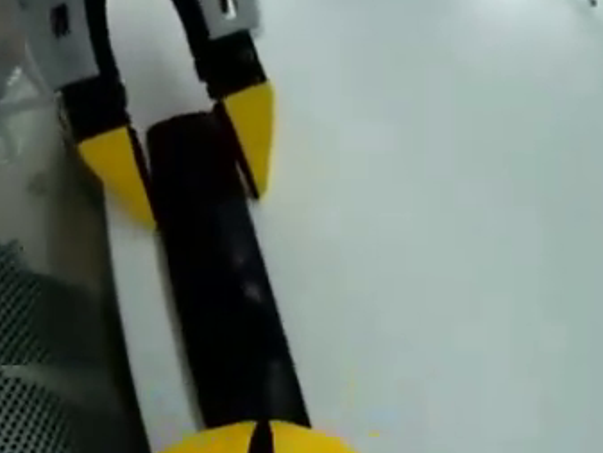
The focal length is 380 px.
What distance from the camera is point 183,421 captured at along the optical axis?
0.130 meters

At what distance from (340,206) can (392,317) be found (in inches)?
2.20

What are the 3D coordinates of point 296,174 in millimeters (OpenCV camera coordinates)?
(-2, -25, 180)

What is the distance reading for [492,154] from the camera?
0.664ft

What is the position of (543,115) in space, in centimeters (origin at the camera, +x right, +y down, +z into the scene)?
(17.7, -8.0, 22.6)

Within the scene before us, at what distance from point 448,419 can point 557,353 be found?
0.075 m

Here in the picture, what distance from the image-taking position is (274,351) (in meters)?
0.135

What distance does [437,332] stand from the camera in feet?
0.518

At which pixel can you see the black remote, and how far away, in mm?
[222,298], 139 mm

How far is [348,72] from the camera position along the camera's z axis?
0.700 ft

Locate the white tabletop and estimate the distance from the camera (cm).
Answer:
(487, 190), 19.1 cm

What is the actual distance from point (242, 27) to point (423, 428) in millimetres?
180

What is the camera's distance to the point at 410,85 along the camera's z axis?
0.216m

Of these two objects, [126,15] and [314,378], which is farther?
[126,15]

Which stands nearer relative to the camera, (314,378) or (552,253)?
(314,378)

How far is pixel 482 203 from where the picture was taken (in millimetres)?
187

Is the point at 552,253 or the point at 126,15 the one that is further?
the point at 126,15

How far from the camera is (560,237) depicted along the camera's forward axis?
18.7cm

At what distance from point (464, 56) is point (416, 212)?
14.4 cm
